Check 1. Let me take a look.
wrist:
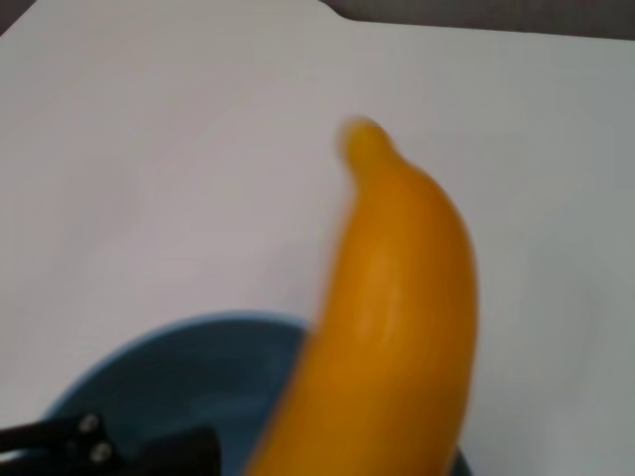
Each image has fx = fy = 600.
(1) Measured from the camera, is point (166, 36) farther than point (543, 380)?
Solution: yes
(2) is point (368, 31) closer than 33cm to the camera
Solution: no
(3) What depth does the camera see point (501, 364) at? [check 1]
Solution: 29.5cm
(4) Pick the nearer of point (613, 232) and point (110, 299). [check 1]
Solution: point (613, 232)
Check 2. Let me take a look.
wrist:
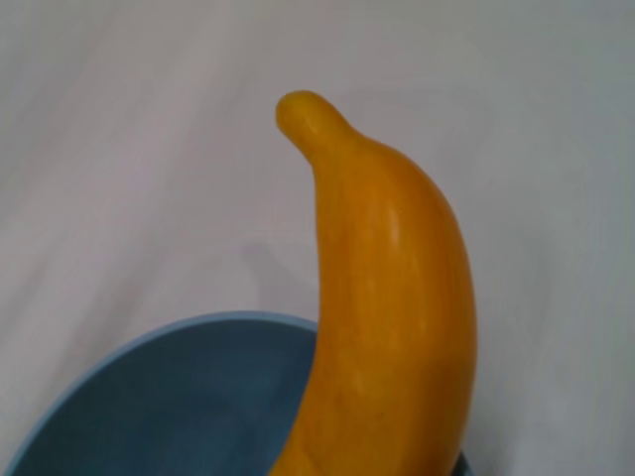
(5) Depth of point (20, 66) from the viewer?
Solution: 41.2cm
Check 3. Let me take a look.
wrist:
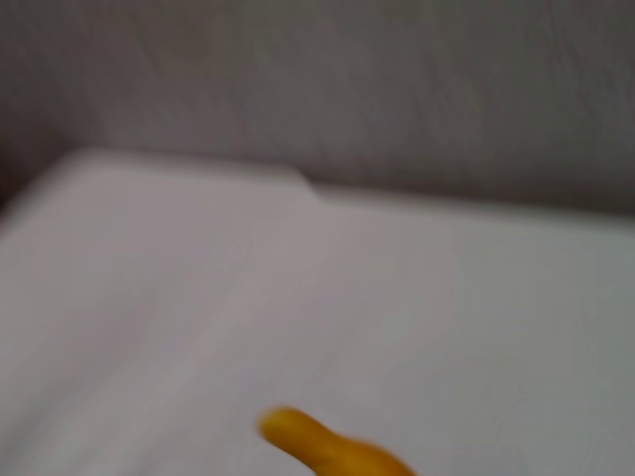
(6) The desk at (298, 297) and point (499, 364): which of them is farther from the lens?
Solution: the desk at (298, 297)
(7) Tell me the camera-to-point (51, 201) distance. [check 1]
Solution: 43.0cm
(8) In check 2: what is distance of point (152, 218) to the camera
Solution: 32.3cm
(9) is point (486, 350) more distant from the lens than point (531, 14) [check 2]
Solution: no
